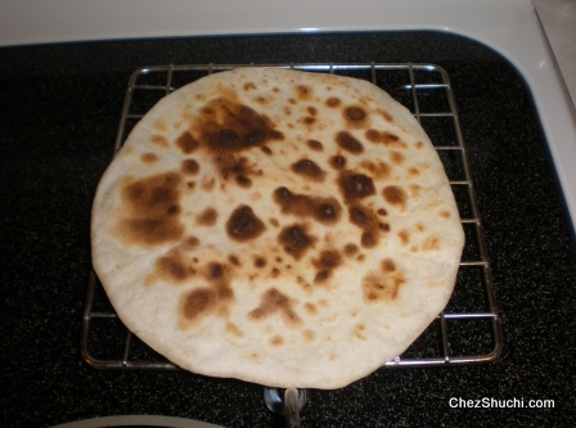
[INFO] the flatbread near (277, 229) camera range (centimetres): 51.9
[INFO] dist point (329, 163) to the flatbread near (277, 229) (centimetres): 5.7
[INFO] point (264, 248) distance from viewpoint (centimetres): 51.1
[INFO] point (232, 334) depth (from camera) (centimetres): 48.3
[INFO] estimated 3D distance, point (138, 307) to point (264, 248) (centimetres): 7.8
